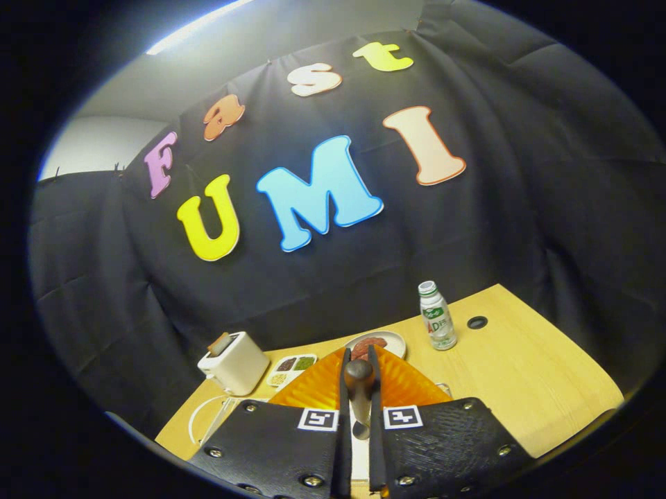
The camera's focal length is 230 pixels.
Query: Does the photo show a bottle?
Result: yes
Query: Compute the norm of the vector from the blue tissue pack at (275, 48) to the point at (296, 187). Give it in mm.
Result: not in view
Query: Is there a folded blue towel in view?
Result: no
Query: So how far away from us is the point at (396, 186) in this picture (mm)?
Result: 613 mm
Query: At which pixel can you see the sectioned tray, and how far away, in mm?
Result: (291, 369), 583 mm
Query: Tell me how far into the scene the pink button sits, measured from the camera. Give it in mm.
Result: no pink button visible
